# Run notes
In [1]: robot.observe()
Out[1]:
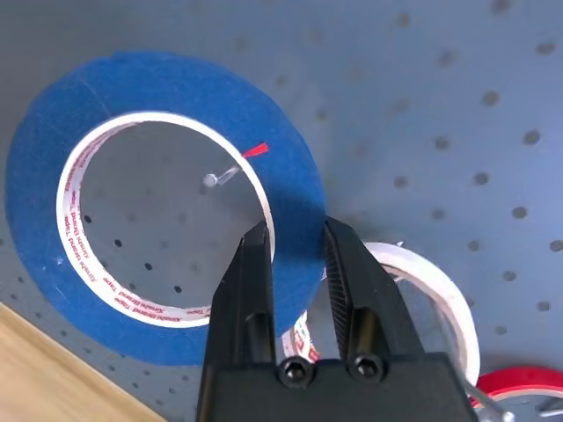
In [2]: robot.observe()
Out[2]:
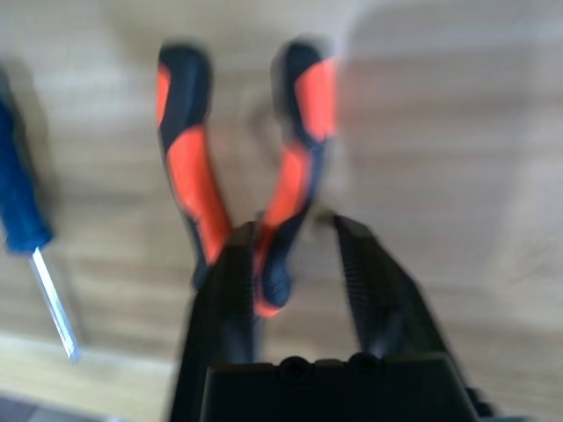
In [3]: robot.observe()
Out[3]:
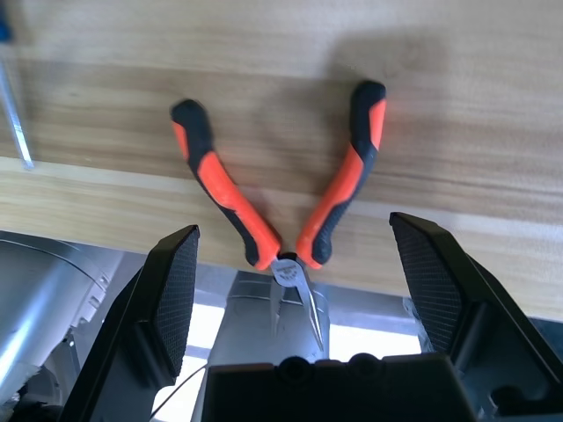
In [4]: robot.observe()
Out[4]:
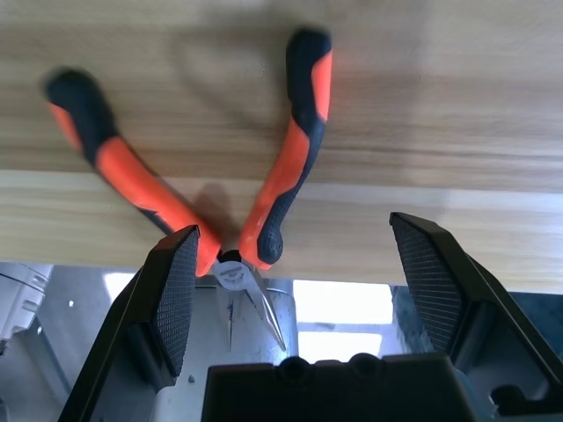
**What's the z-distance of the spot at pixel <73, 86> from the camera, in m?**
0.141 meters

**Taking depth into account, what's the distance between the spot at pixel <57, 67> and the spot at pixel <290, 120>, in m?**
0.101 meters

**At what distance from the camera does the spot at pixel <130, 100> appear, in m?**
0.151 meters

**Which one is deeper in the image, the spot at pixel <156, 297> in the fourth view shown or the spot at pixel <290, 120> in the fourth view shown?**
the spot at pixel <290, 120> in the fourth view shown

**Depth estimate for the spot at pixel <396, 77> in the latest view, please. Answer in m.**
0.140 meters

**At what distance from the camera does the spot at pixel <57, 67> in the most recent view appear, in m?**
0.145 meters

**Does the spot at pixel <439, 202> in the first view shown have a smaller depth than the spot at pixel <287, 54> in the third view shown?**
nope

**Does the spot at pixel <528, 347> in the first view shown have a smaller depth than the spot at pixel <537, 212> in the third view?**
nope

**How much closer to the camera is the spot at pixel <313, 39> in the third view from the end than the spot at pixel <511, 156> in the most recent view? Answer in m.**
0.038 meters

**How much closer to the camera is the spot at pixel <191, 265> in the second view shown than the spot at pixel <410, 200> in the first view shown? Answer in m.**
0.035 meters

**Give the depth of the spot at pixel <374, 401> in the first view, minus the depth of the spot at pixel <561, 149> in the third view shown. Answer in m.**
-0.105 meters

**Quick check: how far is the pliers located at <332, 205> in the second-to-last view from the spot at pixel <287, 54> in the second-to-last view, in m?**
0.079 meters

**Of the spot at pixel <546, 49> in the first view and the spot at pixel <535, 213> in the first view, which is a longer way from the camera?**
the spot at pixel <535, 213> in the first view

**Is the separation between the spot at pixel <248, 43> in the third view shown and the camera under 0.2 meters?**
yep

